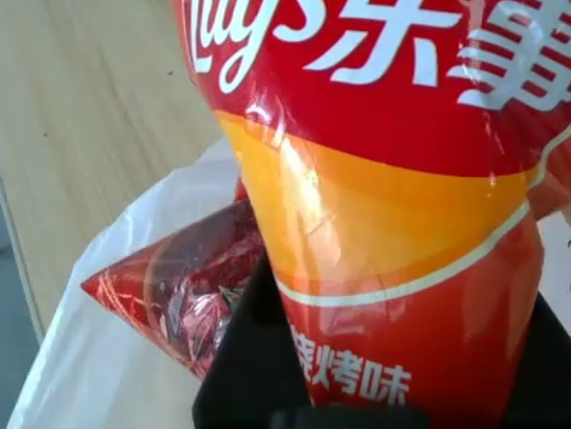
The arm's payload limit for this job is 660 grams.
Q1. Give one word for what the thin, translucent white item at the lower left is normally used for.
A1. Carrying

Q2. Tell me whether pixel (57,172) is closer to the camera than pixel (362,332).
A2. No

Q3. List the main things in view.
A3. Chip bag, dark red packet, white plastic bag, wooden surface, black gripper

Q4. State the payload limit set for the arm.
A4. 660 grams

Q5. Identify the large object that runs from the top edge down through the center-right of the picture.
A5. It is a red and orange bag of Lay's chips.

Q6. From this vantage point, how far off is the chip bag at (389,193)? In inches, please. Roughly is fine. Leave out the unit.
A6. 2

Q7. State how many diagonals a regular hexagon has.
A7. A regular hexagon has nine diagonals.

